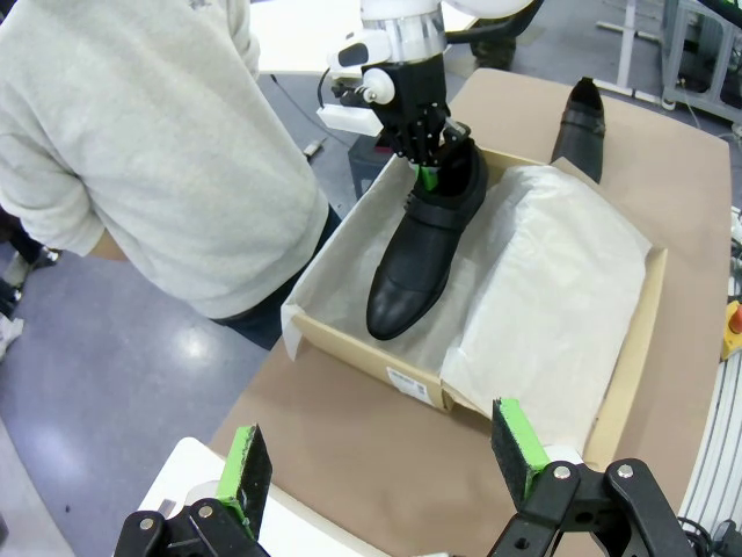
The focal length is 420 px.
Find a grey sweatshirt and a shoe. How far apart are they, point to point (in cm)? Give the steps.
Grey sweatshirt: at (143, 134), depth ~ 43.5 cm
Shoe: at (410, 277), depth ~ 48.5 cm
Gap across the image ~ 36.5 cm
Depth gap = 48.5 - 43.5 = 5.0 cm
Straight-line distance = sqrt(gap across the image**2 + depth gap**2) = sqrt(36.5**2 + 5.0**2) = 36.8 cm
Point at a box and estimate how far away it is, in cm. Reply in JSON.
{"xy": [419, 382], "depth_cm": 43.7}
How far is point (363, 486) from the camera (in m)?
0.475
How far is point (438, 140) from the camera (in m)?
0.466
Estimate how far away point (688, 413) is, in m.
0.415
